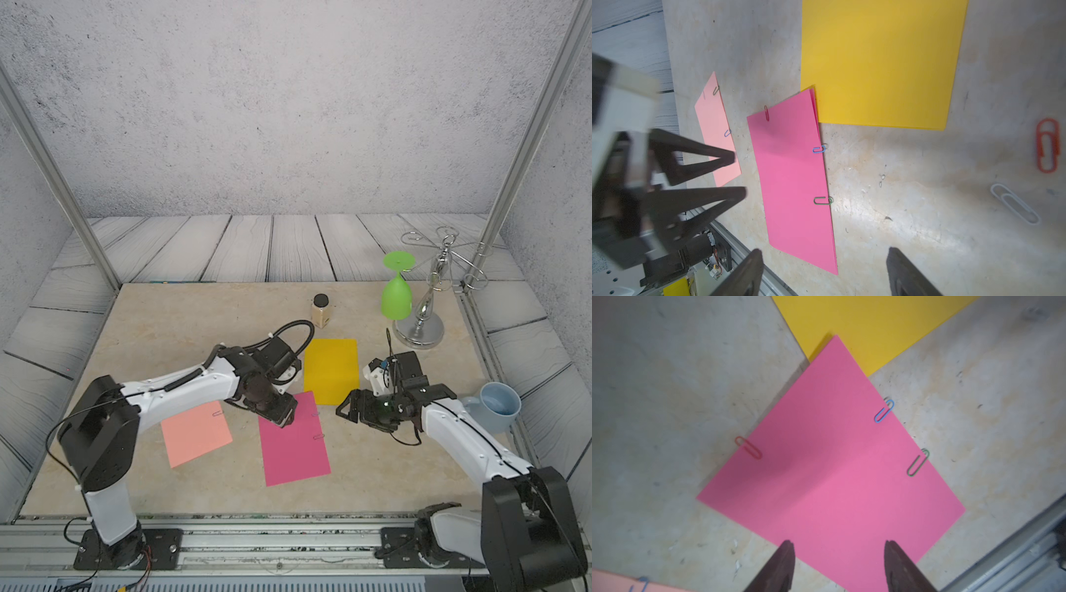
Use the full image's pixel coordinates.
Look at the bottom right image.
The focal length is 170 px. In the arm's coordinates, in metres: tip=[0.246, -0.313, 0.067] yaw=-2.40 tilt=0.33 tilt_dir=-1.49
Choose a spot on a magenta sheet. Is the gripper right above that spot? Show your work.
Magenta sheet: at (830, 462)
Spot straight below the gripper: (823, 502)
Offset right in the picture ≈ 0.006 m
Offset up in the picture ≈ 0.034 m
Picture right, in the arm's axes = (cos(yaw), sin(yaw)) = (cos(-2.40), sin(-2.40)) = (-0.737, -0.675)
Picture up, in the arm's axes = (-sin(yaw), cos(yaw)) = (0.675, -0.737)
Move = offset right * picture right + offset up * picture up = 0.006 * (-0.737, -0.675) + 0.034 * (0.675, -0.737) = (0.019, -0.029) m
New position = tip + move = (0.246, -0.313) + (0.019, -0.029) = (0.265, -0.342) m
Length of the move = sqrt(0.019^2 + (-0.029)^2) = 0.035 m
Lined up (within 0.02 m)? 0.035 >= 0.02, so no
